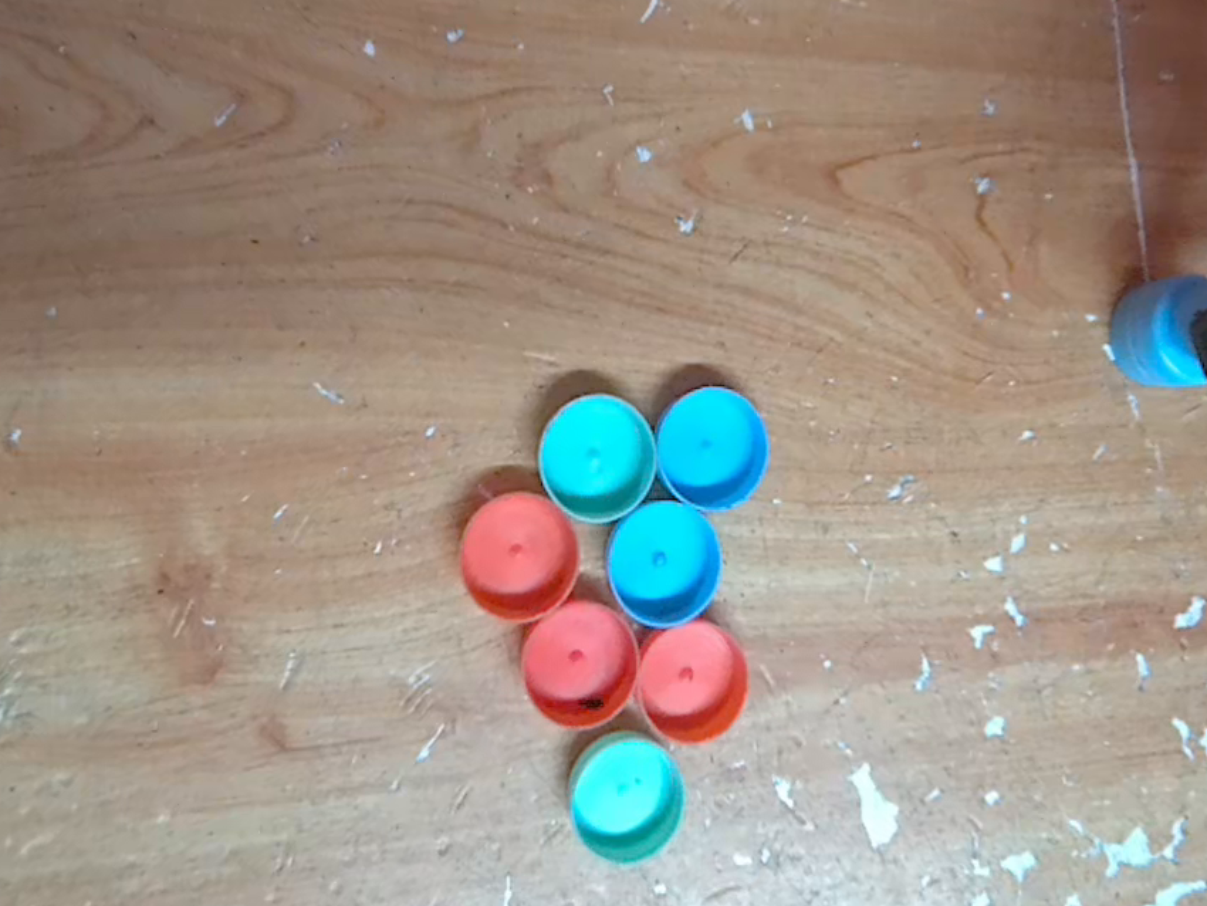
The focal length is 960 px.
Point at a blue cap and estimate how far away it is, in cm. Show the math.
Location: (663, 565)
Edge pixels: (645, 506), (684, 622)
Apparent span = √((684 − 645)² + (622 − 506)²) = 122 px
True span ≈ 2.6 cm
Depth = focal length × true span ÷ apparent span = 960 × 2.6 ÷ 122 = 20.5 cm
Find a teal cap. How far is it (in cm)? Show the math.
Location: (598, 446)
Edge pixels: (597, 394), (597, 521)
Apparent span = 521 − 394 = 127 px
True span ≈ 2.7 cm
Depth = focal length × true span ÷ apparent span = 960 × 2.7 ÷ 127 = 20.4 cm
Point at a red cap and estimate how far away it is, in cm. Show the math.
Location: (578, 659)
Edge pixels: (561, 606), (600, 722)
Apparent span = √((600 − 561)² + (722 − 606)²) = 122 px
True span ≈ 2.6 cm
Depth = focal length × true span ÷ apparent span = 960 × 2.6 ÷ 122 = 20.5 cm
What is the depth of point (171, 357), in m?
0.20
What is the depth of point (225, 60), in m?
0.20
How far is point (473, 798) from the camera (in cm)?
21.4
